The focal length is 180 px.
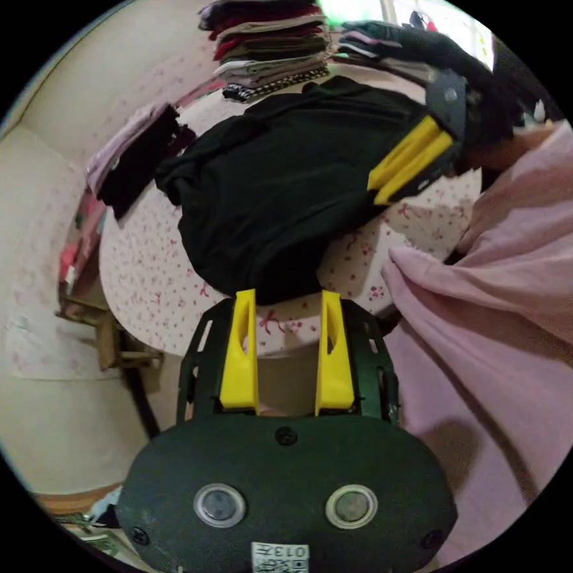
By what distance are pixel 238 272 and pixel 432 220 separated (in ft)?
0.918

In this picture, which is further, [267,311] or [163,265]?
[163,265]

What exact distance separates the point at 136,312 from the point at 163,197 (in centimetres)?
29.0

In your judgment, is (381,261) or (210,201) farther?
(210,201)

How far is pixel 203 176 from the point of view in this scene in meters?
0.333

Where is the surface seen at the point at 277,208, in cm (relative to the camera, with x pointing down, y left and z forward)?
(-11.3, 1.4, 25.7)

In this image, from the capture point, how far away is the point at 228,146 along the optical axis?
330mm

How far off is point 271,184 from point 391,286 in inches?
9.30

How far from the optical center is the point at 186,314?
0.866ft

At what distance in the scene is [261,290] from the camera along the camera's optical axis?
21.9cm

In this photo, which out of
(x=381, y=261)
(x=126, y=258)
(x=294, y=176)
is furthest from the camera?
(x=126, y=258)

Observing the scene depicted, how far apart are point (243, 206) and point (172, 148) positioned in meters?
0.426

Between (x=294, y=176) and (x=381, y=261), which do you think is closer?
(x=381, y=261)

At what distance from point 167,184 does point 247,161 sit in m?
0.167

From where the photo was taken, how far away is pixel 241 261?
24.4cm

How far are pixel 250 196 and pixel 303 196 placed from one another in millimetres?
90

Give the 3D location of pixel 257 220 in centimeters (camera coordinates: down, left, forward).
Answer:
(-9.8, 4.3, 26.2)

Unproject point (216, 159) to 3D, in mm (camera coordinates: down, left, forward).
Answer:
(-283, 157, 339)

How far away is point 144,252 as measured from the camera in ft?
1.130

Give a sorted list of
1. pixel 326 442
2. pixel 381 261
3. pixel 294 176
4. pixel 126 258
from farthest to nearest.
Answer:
1. pixel 126 258
2. pixel 294 176
3. pixel 381 261
4. pixel 326 442

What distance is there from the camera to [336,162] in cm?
25.9

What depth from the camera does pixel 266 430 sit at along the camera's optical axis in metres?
0.046

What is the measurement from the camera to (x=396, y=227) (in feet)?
0.691
